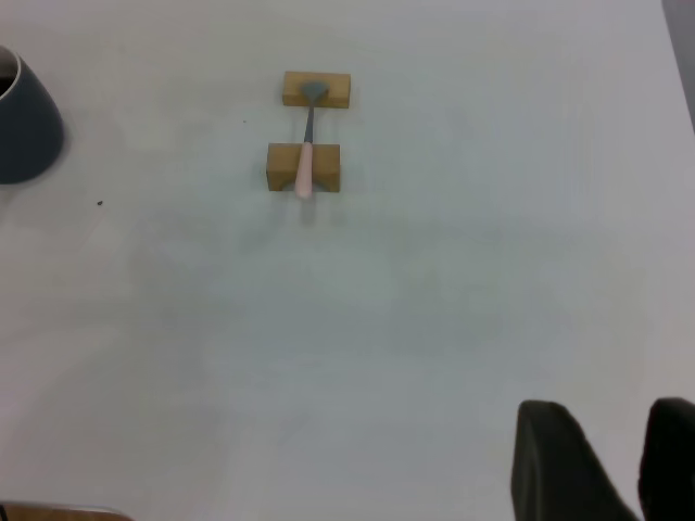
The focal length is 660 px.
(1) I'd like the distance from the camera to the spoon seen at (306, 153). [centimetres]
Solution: 56.8 centimetres
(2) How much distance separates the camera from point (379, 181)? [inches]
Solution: 23.0 inches
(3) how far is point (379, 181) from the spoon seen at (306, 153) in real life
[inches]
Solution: 2.7 inches
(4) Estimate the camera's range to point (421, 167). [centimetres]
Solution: 59.4 centimetres
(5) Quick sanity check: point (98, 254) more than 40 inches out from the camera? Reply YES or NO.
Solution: NO
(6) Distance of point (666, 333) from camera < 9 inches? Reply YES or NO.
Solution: NO
